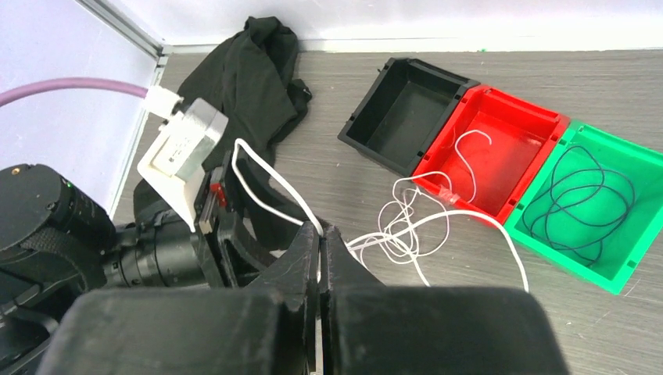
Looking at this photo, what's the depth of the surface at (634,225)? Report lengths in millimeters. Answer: 372 mm
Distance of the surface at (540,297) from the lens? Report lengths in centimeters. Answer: 42.0 cm
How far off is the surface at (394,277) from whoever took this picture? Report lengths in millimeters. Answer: 484 mm
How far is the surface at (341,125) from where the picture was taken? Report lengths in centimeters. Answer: 57.5 cm
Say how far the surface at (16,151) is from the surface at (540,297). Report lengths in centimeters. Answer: 88.3 cm
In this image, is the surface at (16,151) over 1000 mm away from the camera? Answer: no
